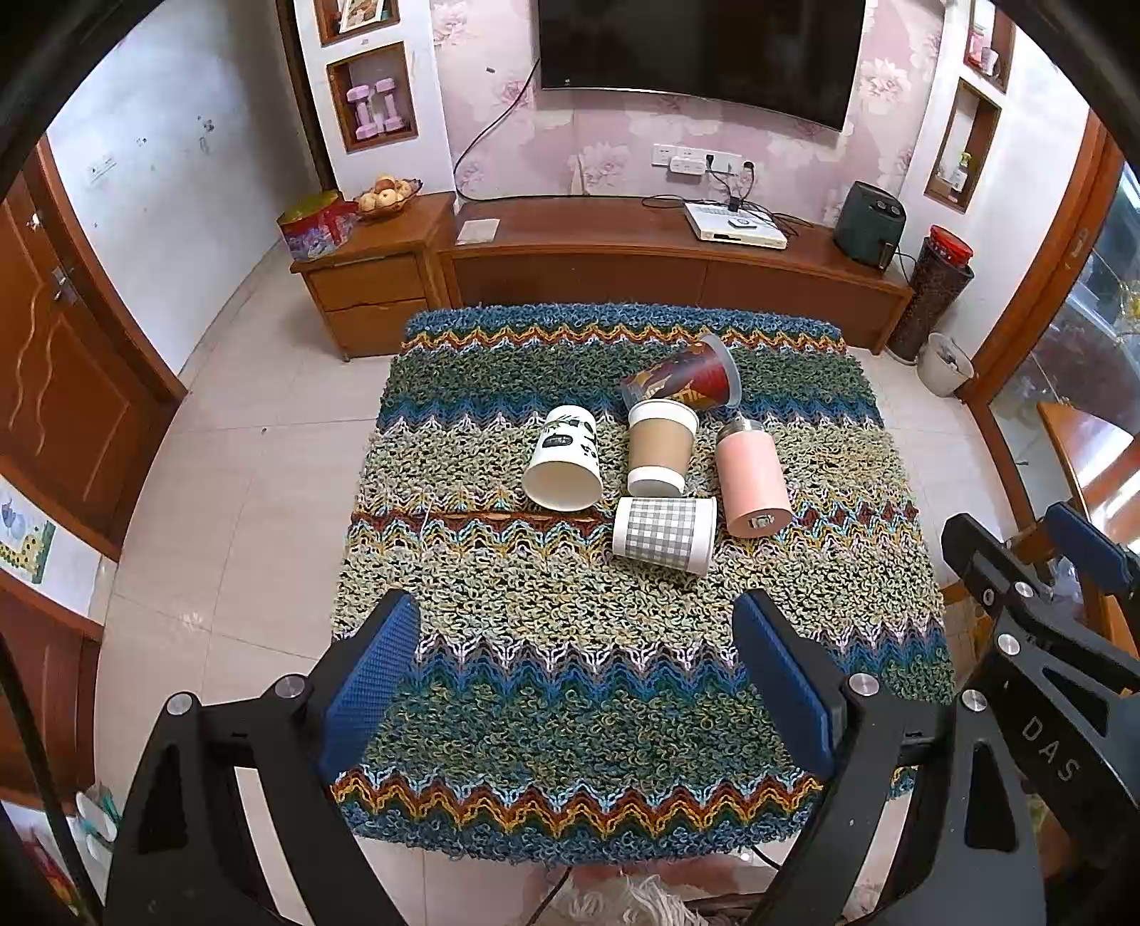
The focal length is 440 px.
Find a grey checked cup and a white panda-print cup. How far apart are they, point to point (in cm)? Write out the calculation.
Grey checked cup: pixel (664, 535), depth ≈ 35.5 cm
White panda-print cup: pixel (563, 459), depth ≈ 37.1 cm
Gap across the image ≈ 10.4 cm
Depth gap = 37.1 - 35.5 = 1.6 cm
Total distance = sqrt(gap across the image^2 + depth gap^2) = sqrt(10.4^2 + 1.6^2) = 10.5 cm
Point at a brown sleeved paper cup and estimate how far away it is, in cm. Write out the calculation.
Position in the image: (660, 446)
Opposite edges: (628, 447), (692, 448)
Apparent size = sqrt((692 - 628)^2 + (448 - 447)^2) = 64 px
Real size ≈ 6.1 cm
Distance = focal length * real size / apparent size = 440 * 6.1 / 64 = 41.9 cm
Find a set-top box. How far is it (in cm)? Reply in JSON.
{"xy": [735, 224], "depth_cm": 123.4}
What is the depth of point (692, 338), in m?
0.559
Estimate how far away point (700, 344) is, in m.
0.446
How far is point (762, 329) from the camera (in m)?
0.570
